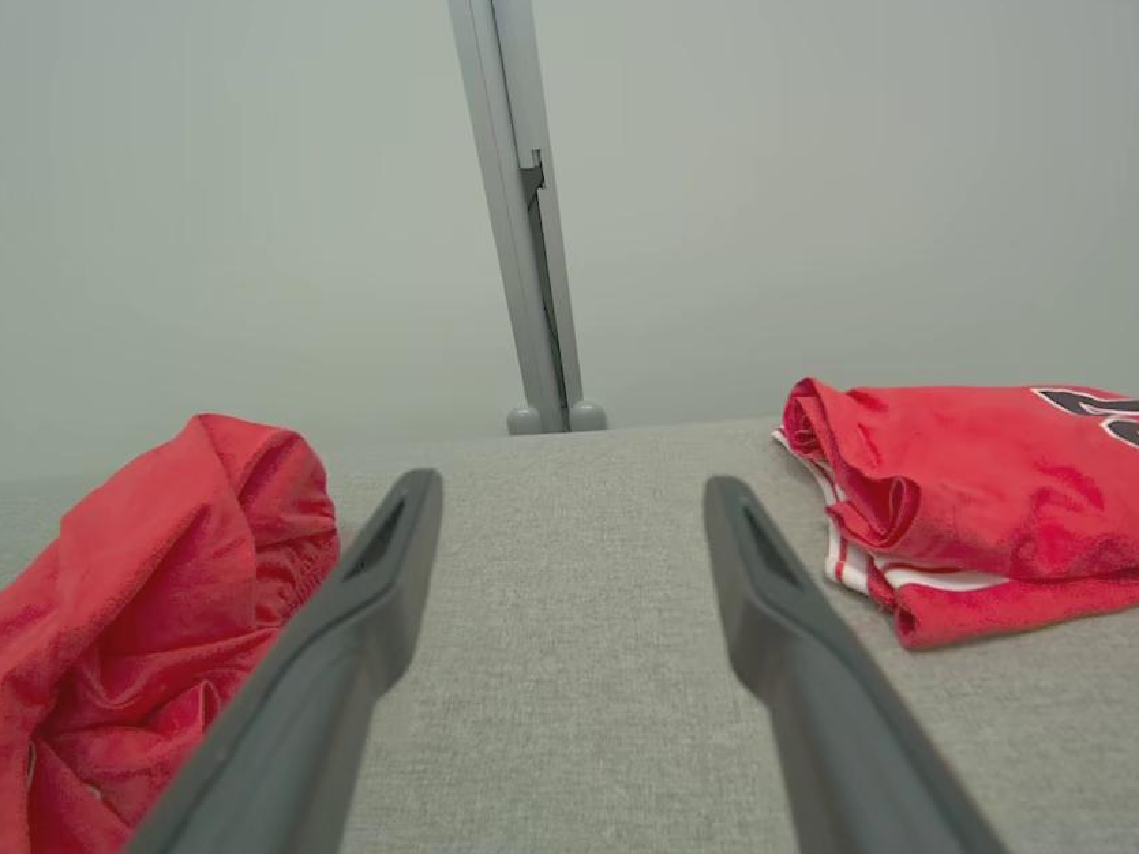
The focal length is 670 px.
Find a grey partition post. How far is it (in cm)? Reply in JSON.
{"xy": [550, 348], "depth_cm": 70.7}
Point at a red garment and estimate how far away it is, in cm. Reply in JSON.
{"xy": [41, 705], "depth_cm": 18.0}
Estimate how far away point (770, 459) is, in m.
0.372
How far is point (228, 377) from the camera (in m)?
0.751
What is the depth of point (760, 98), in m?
0.552
